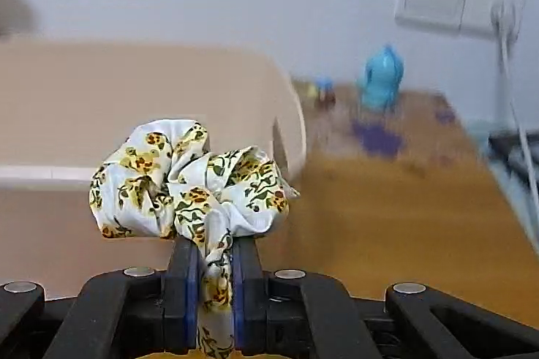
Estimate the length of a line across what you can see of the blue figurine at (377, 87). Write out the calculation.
True span ≈ 7.3 cm
Opposite edges: (372, 110), (389, 45)
Span in pixels = √((389 - 372)² + (110 - 45)²) = 67 px
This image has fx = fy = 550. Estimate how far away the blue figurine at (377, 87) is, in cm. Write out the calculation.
Distance = focal length · true span / span in pixels = 550 · 7.3 / 67 = 59.9 cm
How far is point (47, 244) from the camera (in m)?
0.230
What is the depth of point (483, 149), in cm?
59.2
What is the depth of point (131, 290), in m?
0.095
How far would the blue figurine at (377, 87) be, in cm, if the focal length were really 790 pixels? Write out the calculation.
Distance = focal length · true span / span in pixels = 790 · 7.3 / 67 = 86.1 cm
